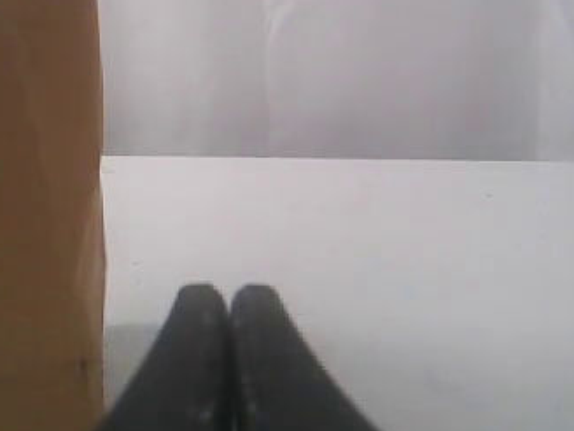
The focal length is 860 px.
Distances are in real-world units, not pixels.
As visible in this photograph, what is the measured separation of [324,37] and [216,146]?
0.495ft

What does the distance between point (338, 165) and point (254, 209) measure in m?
0.109

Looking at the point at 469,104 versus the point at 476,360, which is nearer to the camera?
the point at 476,360

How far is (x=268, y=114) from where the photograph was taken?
0.827 metres

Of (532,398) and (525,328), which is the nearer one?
(532,398)

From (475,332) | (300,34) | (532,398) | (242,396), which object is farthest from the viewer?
(300,34)

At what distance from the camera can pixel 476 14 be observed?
0.775 metres

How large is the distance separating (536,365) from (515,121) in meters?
0.378

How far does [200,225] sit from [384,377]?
0.212 metres

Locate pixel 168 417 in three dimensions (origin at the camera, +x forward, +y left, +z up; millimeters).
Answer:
(85, 11, -19)

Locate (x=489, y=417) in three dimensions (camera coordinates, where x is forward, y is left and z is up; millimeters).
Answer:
(453, -99, -98)

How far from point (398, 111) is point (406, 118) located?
11 mm

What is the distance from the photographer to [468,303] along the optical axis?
0.547 meters

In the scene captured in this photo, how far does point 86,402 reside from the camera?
371mm

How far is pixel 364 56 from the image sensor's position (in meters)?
0.798

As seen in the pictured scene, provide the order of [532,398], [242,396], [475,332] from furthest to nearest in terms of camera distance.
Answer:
1. [475,332]
2. [532,398]
3. [242,396]

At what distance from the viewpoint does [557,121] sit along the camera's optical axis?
817 millimetres

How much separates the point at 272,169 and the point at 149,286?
20.6 cm

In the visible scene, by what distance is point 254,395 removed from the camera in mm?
90

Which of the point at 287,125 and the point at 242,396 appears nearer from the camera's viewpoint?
the point at 242,396

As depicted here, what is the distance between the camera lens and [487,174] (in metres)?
0.723

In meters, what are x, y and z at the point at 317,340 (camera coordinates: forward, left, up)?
(0.510, -0.017, -0.071)

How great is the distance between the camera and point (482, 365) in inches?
19.33
